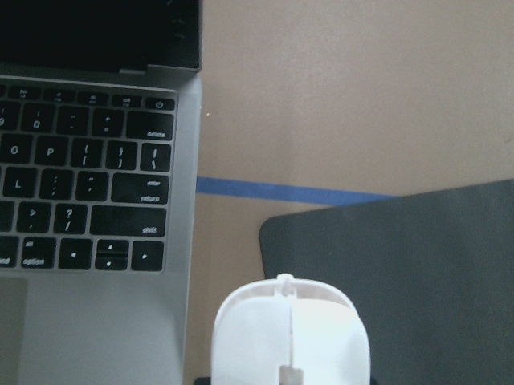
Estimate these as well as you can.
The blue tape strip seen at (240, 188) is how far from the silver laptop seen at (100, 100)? 98 millimetres.
